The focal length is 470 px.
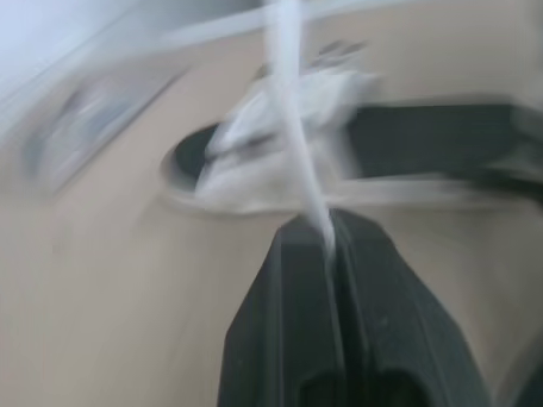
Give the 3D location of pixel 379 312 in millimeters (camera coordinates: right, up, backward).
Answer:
(14, -14, -62)

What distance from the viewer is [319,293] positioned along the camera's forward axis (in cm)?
6.4

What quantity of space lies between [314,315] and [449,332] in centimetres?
2.0

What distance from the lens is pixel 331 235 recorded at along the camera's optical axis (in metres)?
0.080

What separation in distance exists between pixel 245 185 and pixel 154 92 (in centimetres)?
30.3

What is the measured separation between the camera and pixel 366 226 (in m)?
0.082

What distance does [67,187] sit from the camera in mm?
430

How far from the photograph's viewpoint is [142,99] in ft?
1.724

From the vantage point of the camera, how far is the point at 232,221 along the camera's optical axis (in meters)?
0.295

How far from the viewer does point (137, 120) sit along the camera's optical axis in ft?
1.594

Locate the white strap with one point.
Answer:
(291, 100)

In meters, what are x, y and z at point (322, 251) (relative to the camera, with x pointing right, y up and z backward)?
(0.008, -0.008, -0.074)

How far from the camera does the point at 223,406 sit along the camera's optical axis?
0.062 metres
